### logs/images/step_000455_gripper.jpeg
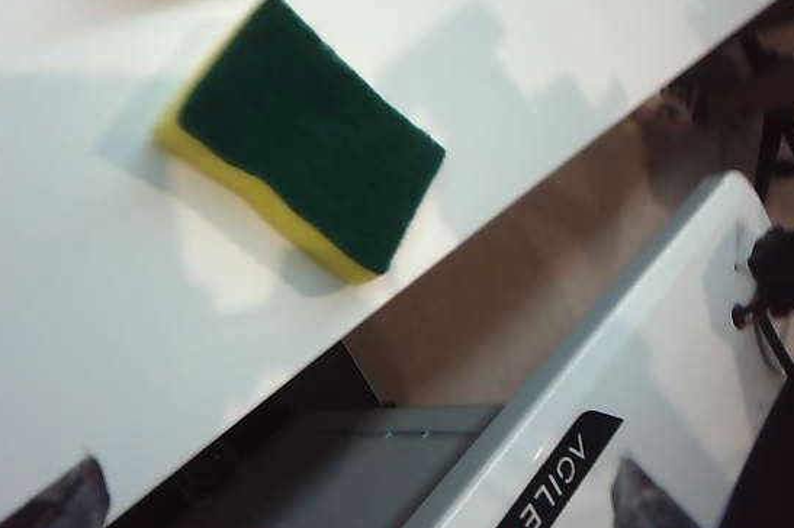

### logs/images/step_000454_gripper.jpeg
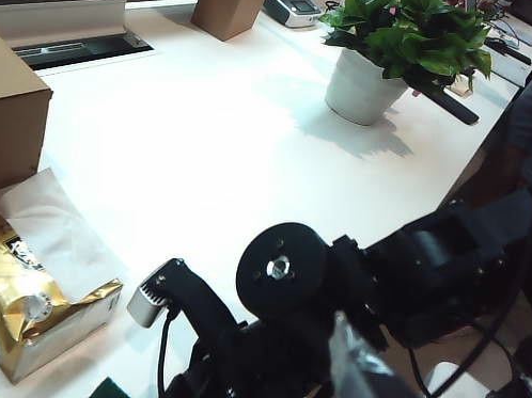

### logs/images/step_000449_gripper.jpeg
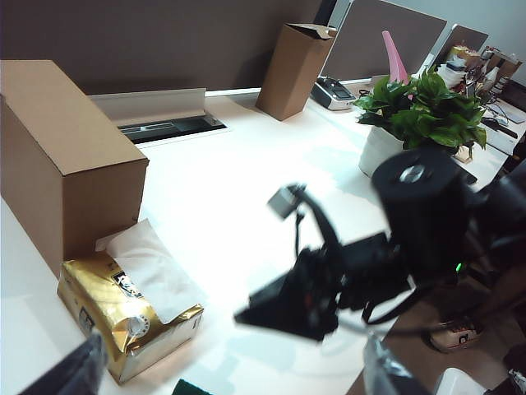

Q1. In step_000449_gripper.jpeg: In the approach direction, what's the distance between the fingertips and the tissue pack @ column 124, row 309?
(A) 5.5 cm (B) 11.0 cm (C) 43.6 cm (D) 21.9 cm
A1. D

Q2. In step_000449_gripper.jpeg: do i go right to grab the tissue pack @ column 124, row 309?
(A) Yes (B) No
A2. B

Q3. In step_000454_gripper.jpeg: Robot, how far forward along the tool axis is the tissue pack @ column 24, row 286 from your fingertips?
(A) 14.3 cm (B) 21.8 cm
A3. B

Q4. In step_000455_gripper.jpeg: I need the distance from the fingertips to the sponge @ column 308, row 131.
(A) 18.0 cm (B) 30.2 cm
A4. A

